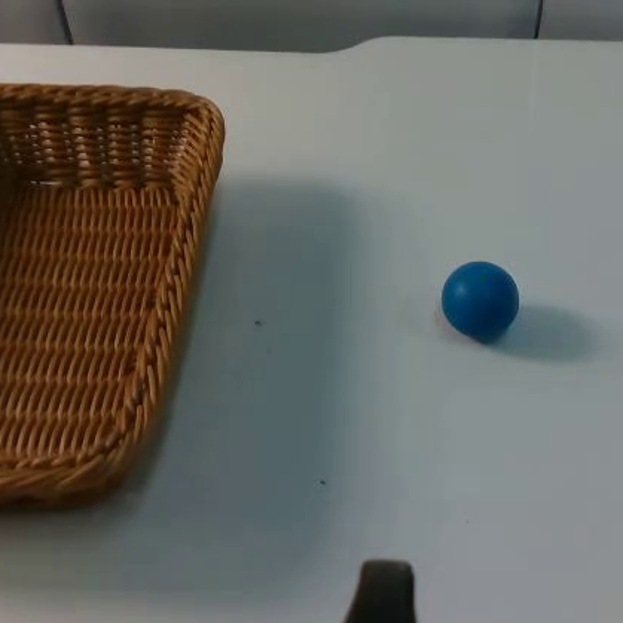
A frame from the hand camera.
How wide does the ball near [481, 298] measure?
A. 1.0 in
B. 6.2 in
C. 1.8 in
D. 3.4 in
C
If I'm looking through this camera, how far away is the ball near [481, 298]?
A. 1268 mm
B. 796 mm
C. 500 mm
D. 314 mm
C
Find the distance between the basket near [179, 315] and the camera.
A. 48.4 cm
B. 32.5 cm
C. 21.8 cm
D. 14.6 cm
A
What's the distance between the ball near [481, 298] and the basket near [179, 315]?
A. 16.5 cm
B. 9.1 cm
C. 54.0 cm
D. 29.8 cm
A
